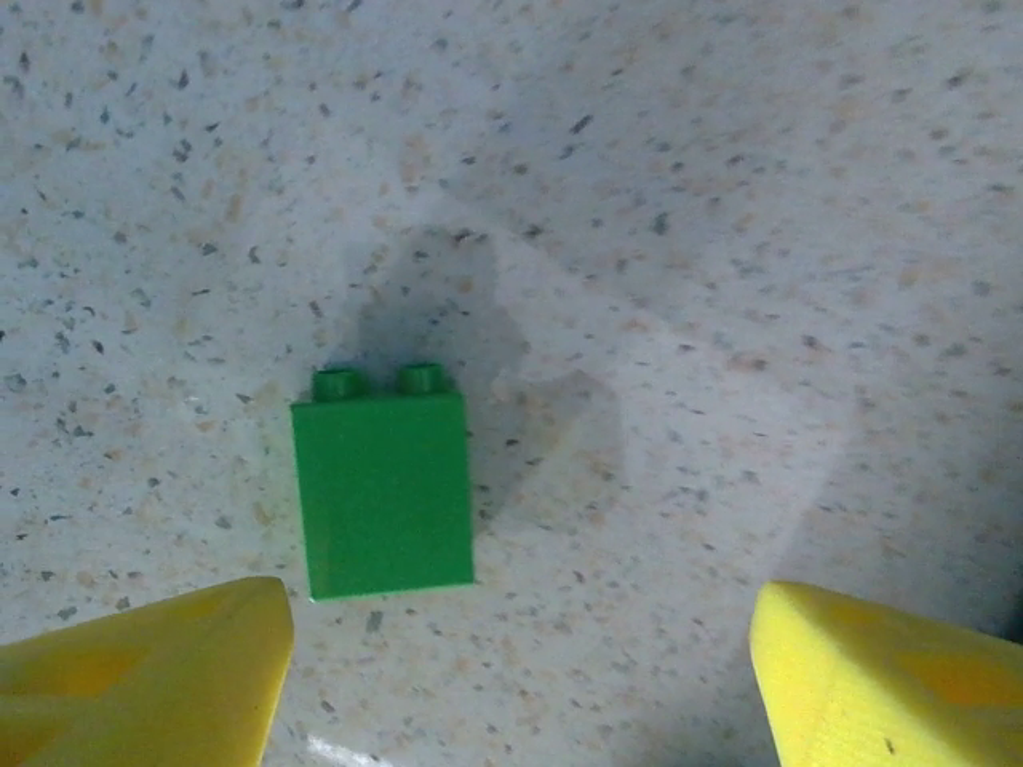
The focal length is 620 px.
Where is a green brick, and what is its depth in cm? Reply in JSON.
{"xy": [384, 488], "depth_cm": 11.6}
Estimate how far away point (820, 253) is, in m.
0.14
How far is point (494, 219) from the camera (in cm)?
12.6
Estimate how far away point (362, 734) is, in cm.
13.9
